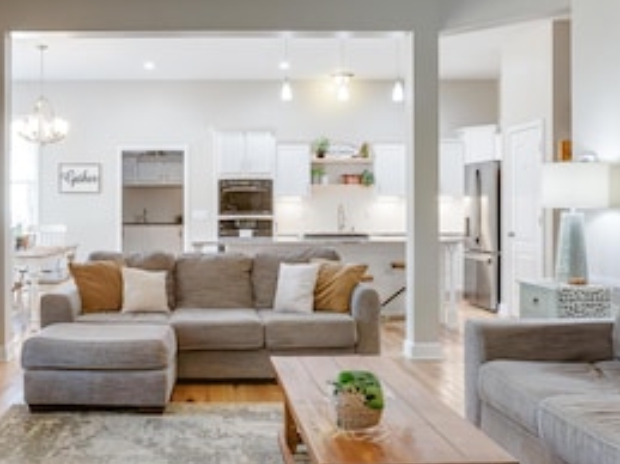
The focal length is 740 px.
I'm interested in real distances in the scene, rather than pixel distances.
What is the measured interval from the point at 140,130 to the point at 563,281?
658cm

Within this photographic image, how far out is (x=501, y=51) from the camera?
8.69 metres

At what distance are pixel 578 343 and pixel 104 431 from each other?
2404mm

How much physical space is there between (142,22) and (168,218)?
5160 mm

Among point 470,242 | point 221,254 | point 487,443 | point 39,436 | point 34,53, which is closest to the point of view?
point 487,443

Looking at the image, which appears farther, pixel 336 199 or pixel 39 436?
pixel 336 199

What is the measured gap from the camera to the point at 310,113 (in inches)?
402

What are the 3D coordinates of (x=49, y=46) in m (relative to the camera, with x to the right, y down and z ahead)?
(-2.85, -2.05, 7.70)

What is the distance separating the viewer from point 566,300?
458 cm

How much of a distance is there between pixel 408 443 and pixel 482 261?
24.1 ft

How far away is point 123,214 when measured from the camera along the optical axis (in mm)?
10323

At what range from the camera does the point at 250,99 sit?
10.1 meters

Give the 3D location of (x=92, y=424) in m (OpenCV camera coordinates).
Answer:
(-1.21, 1.08, 3.99)

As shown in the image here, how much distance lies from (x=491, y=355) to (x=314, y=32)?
3.21 m

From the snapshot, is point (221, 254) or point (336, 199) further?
point (336, 199)

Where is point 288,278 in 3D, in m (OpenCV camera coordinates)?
(-0.19, 0.34, 5.50)

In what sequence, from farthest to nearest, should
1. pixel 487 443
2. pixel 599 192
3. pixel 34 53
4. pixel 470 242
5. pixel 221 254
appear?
pixel 470 242
pixel 34 53
pixel 221 254
pixel 599 192
pixel 487 443

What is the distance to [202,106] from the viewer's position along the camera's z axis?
1003 cm

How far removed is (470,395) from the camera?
399 cm

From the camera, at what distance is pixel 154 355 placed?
4.23m

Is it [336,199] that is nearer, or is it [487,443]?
[487,443]

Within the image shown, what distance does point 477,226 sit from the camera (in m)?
9.73

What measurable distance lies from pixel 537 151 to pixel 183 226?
4.63 metres
